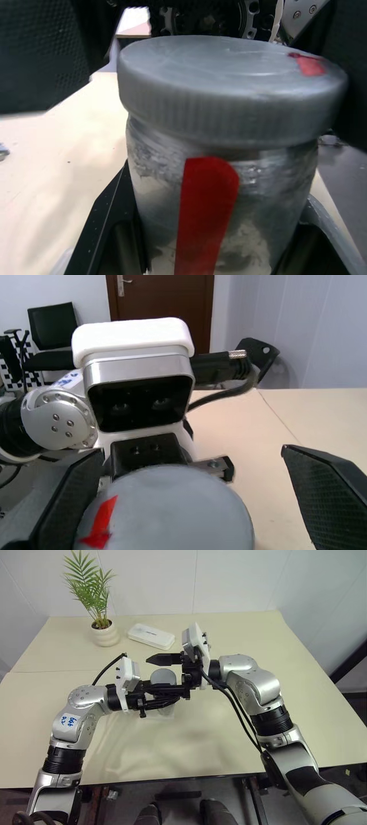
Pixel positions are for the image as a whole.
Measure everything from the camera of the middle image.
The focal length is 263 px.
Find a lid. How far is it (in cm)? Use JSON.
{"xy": [166, 529], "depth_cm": 6.9}
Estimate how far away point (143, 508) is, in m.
0.074
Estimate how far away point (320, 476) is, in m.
0.077
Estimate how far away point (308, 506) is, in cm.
8.4
